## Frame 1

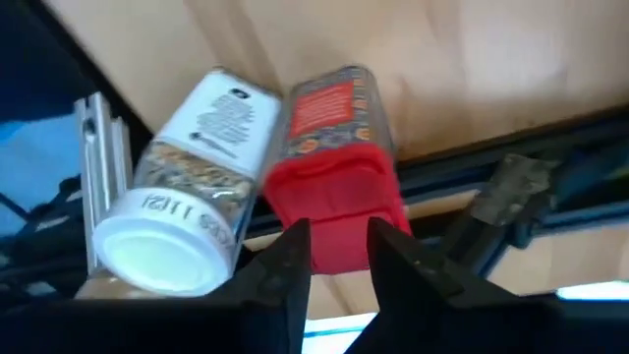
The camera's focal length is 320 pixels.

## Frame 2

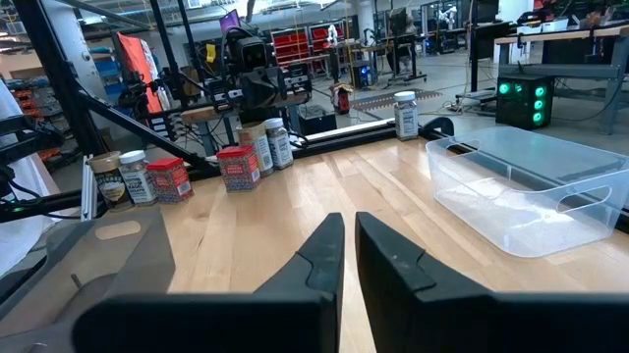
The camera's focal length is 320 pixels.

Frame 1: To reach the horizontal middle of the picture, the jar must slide right.
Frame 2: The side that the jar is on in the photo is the left.
